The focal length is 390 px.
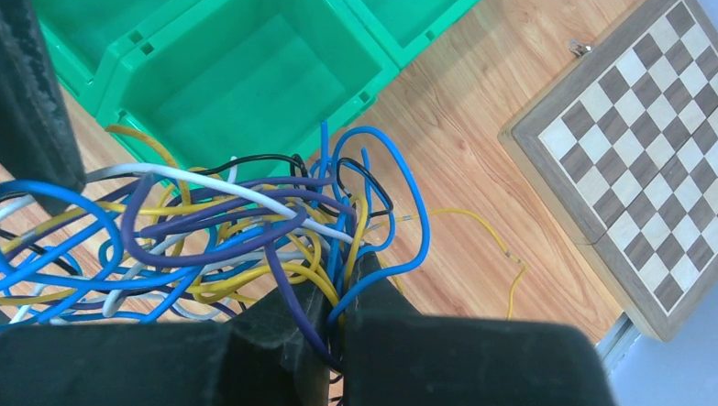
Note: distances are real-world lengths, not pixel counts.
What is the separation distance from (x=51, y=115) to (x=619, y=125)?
47.4cm

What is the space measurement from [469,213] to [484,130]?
0.277 ft

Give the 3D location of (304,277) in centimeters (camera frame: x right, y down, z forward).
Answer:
(-1.3, 1.8, 9.7)

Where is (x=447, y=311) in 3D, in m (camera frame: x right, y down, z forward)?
(0.085, 0.103, 0.375)

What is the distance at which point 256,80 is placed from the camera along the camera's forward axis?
13.08 inches

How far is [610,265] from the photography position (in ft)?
1.303

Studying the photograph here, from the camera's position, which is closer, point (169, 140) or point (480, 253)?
point (169, 140)

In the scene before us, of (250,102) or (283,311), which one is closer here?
(283,311)

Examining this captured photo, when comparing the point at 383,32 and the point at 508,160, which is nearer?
the point at 383,32

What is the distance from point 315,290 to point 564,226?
1.256ft

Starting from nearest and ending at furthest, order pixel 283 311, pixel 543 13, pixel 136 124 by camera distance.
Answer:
pixel 283 311 → pixel 136 124 → pixel 543 13

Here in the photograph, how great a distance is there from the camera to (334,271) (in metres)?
0.107

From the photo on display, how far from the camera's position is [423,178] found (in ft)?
1.224

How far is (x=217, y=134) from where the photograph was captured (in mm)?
323

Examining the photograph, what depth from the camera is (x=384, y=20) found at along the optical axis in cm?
36.5

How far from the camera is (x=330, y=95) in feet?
1.143

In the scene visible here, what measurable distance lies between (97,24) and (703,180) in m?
0.610

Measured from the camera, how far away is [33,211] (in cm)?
28.8

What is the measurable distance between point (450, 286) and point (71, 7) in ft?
1.287

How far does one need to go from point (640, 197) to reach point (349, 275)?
425 millimetres

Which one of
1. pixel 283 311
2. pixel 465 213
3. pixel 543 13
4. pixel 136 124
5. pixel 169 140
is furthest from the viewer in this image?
pixel 543 13

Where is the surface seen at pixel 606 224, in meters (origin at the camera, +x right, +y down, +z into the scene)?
(0.250, 0.021, 0.397)

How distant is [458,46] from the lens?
1.274 ft
